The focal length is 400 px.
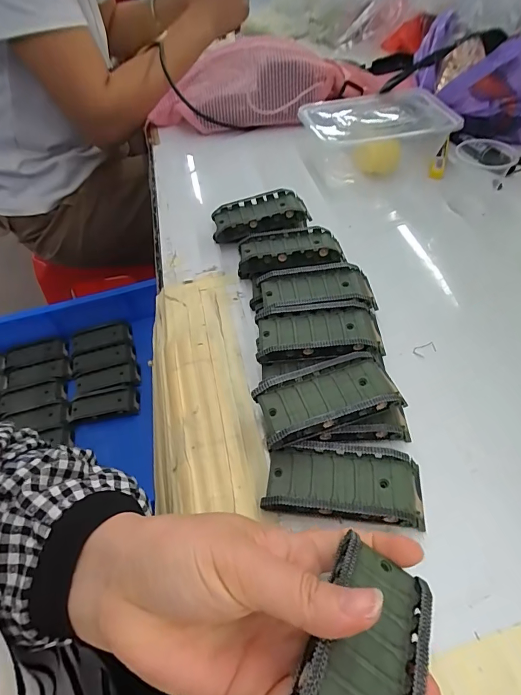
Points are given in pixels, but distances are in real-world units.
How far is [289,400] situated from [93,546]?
0.14m

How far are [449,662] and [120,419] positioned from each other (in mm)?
485

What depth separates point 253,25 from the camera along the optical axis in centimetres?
76.3

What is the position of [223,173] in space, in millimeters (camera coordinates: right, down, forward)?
(-55, -258, 597)

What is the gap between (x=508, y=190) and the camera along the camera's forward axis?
458 millimetres

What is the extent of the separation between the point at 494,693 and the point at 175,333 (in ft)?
0.99

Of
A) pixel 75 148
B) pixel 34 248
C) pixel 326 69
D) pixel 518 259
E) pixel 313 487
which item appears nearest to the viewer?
pixel 313 487

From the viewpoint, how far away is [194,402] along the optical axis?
0.980 feet

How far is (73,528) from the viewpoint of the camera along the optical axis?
20.7 centimetres

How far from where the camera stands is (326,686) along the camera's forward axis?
0.14 meters

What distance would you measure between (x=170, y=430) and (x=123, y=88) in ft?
1.81

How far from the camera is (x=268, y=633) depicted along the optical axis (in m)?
0.18

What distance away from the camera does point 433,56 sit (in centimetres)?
46.8

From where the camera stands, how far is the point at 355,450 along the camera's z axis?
0.852 ft

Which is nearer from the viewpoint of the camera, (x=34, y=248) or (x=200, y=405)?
(x=200, y=405)

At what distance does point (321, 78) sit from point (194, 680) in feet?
2.18

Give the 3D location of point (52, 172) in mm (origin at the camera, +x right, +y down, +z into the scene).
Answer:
(-367, -308, 709)

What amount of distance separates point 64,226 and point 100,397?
0.38 m

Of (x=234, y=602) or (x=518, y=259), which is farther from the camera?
(x=518, y=259)

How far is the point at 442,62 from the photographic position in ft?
1.69

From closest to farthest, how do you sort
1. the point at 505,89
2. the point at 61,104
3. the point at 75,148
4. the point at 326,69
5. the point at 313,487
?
the point at 313,487 < the point at 505,89 < the point at 326,69 < the point at 61,104 < the point at 75,148

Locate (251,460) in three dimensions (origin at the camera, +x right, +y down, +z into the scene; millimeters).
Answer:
(-6, 77, 275)

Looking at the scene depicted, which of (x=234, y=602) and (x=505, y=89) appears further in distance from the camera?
(x=505, y=89)
